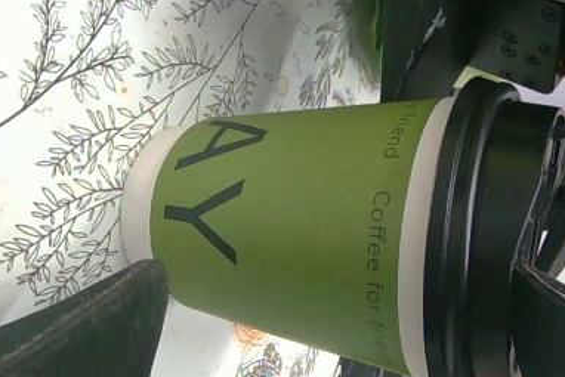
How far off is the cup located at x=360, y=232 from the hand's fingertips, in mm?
About 15 millimeters straight-line.
